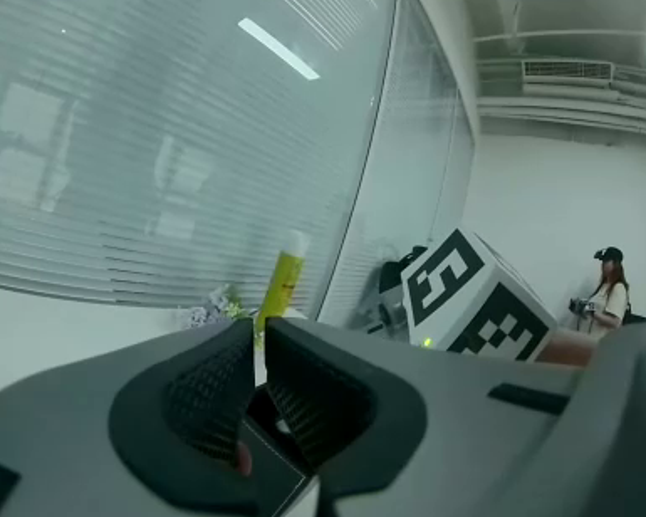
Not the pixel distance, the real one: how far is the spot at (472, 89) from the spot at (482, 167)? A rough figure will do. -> about 84 cm
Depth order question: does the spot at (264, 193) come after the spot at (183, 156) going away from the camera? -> yep
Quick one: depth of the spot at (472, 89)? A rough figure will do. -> about 209 cm
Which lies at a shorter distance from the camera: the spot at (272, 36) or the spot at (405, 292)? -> the spot at (405, 292)
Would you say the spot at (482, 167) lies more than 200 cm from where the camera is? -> yep
